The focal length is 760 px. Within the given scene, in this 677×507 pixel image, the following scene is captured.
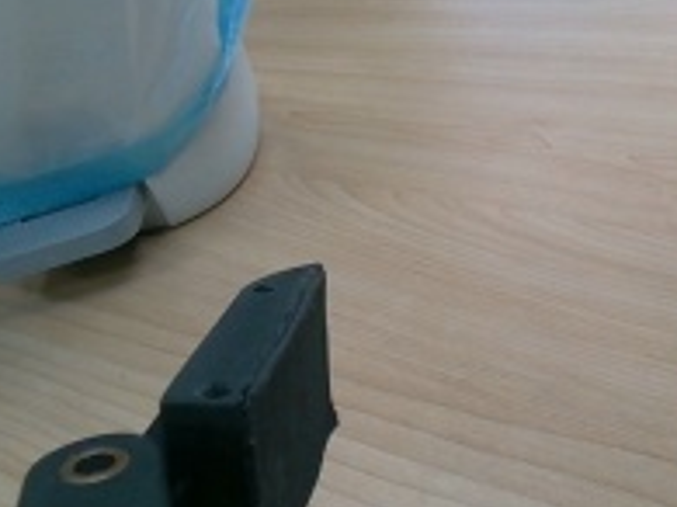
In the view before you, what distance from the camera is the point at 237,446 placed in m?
0.072

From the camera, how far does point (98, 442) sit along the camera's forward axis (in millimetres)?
73

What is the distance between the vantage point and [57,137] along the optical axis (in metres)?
0.318

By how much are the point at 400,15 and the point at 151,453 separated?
1.556 ft

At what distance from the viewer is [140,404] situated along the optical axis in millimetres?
282

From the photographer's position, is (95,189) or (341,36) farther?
(341,36)

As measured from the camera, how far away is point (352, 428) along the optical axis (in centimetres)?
24.5

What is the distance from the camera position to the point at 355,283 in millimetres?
302

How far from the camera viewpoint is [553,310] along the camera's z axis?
0.260 metres

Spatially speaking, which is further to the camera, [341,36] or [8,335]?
[341,36]

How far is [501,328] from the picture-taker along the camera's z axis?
0.260 metres

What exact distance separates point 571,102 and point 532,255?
4.59 inches

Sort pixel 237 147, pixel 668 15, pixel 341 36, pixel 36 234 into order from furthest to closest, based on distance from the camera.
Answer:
1. pixel 341 36
2. pixel 668 15
3. pixel 237 147
4. pixel 36 234

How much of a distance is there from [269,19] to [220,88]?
0.777 feet

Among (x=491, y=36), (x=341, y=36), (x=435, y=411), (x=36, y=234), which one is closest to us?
(x=435, y=411)

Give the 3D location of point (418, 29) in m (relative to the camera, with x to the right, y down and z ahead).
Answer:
(0.052, -0.142, 0.482)

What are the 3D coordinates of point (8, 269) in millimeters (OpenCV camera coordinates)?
(-131, 7, 329)

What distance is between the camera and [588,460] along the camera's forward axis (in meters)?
0.210

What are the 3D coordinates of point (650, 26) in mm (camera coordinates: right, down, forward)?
(176, -129, 408)

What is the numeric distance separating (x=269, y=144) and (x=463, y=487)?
0.245 meters

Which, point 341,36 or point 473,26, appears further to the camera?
point 341,36

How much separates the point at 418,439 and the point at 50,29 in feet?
0.634

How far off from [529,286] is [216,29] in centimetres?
17.2
